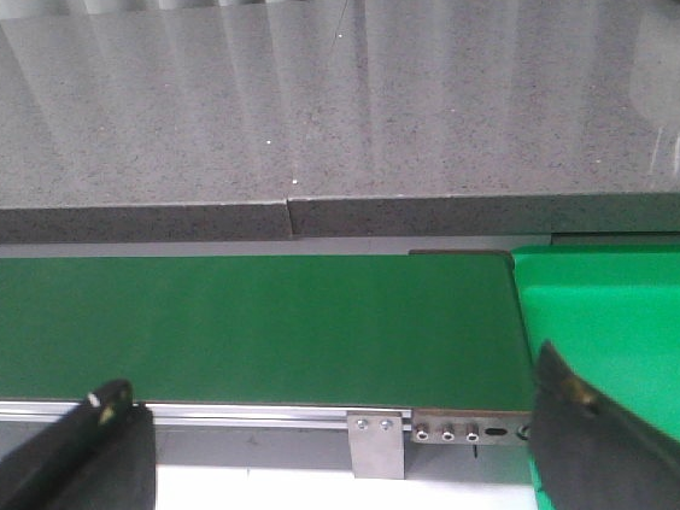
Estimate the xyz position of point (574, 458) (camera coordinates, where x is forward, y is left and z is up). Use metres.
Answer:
(0.099, -0.038, -0.033)

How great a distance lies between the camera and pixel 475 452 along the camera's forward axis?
41.0cm

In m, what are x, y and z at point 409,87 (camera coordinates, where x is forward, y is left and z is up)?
(0.678, -0.079, 0.190)

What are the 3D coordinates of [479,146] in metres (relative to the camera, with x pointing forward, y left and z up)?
(0.553, -0.128, 0.100)

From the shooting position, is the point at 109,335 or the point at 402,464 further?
the point at 109,335

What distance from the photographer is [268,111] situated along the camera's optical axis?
656 millimetres

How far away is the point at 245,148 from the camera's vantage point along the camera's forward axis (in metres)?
0.585

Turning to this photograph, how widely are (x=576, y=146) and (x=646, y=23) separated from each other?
0.362m

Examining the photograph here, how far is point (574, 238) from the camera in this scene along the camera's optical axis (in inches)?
20.19

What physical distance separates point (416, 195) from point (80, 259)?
0.288 m

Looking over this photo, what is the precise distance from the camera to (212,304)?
44.3 centimetres

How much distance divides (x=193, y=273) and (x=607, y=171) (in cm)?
34.8

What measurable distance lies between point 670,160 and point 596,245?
0.296ft

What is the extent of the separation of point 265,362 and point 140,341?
95 millimetres

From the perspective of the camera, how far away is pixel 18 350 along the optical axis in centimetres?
42.1

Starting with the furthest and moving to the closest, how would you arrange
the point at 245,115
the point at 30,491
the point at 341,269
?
the point at 245,115
the point at 341,269
the point at 30,491

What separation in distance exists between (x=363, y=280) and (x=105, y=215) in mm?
245

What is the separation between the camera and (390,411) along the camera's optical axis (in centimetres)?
35.8

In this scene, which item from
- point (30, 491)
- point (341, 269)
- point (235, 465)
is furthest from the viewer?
point (341, 269)

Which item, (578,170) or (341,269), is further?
(578,170)

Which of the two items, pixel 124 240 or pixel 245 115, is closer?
pixel 124 240

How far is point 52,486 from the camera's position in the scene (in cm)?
8.0

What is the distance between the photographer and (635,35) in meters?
0.746
